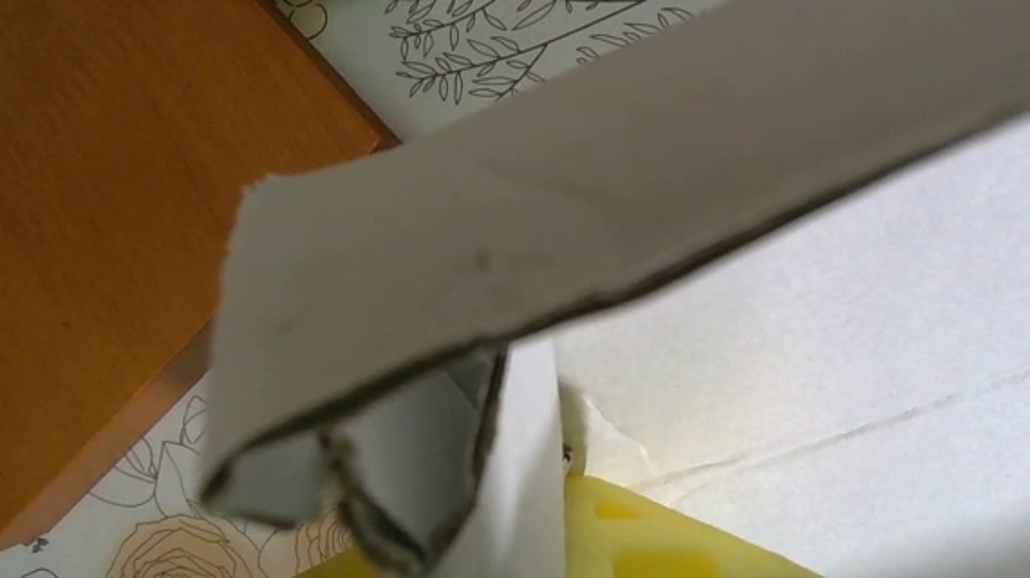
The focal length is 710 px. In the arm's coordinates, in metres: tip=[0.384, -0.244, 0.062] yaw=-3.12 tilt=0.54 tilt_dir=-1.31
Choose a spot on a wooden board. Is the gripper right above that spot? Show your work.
Wooden board: pixel (129, 83)
Where the gripper would land: (584, 447)
Gap right in the image ≈ -0.084 m
Gap up in the image ≈ 0.073 m
Image right, in the arm's axes = (cos(yaw), sin(yaw)) = (cos(-3.12), sin(-3.12)) = (-1.000, -0.022)
Image up, in the arm's axes = (-sin(yaw), cos(yaw)) = (0.022, -1.000)
Move = gap right × image right + gap up × image up = -0.084 × (-1.000, -0.022) + 0.073 × (0.022, -1.000) = (0.086, -0.071) m
Goal = tip + move = (0.384, -0.244) + (0.086, -0.071) = (0.470, -0.315) m
Length of the move = √(0.086² + (-0.071)²) = 0.112 m
Lined up (within 0.02 m)? 0.112 ≥ 0.02, so no
